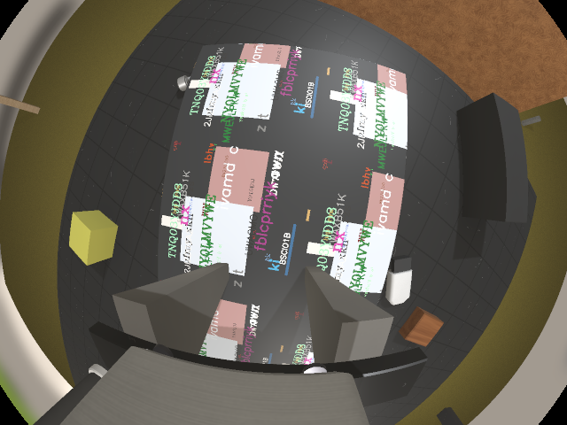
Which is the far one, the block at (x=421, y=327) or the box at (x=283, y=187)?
The block
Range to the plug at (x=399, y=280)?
6in
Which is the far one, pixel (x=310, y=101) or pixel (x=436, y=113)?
Pixel (x=436, y=113)
